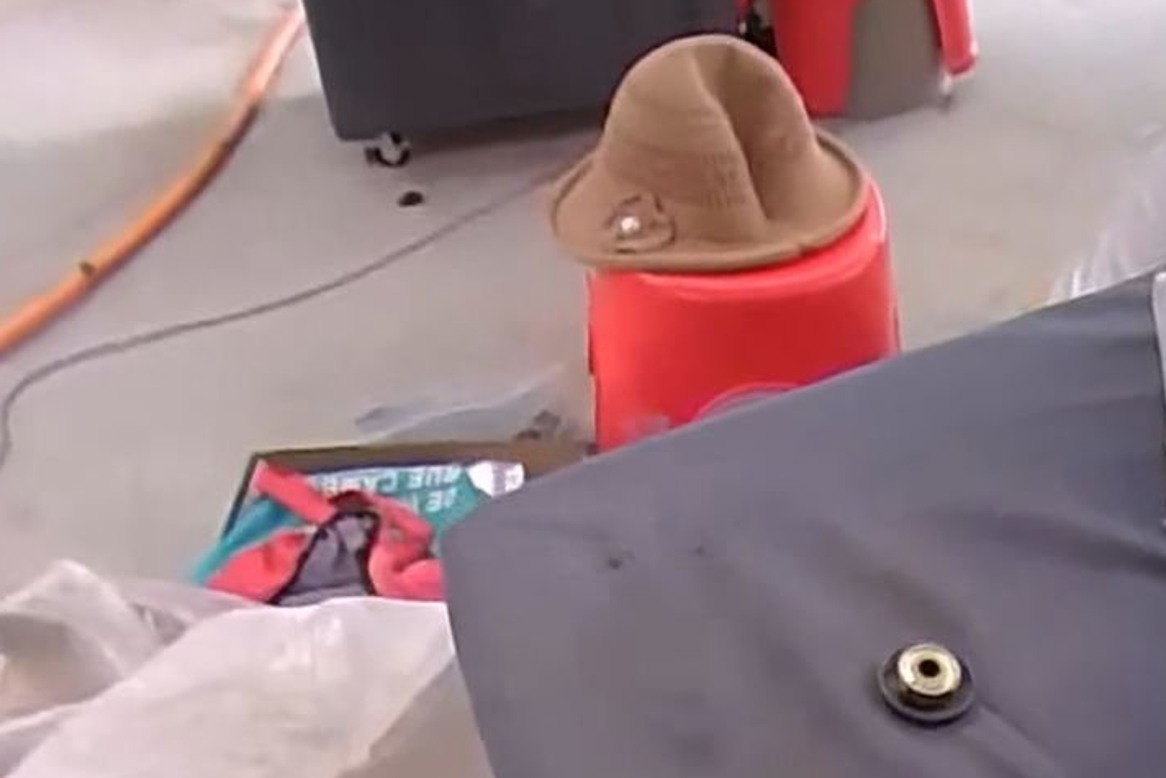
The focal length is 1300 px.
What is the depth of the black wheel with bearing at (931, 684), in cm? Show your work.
Edge pixels: (878, 684), (972, 684)
True size ≈ 3.4 cm
Size in pixels = 972 − 878 = 94 px
Distance = focal length × true size / size in pixels = 1300 × 3.4 / 94 = 47.0 cm
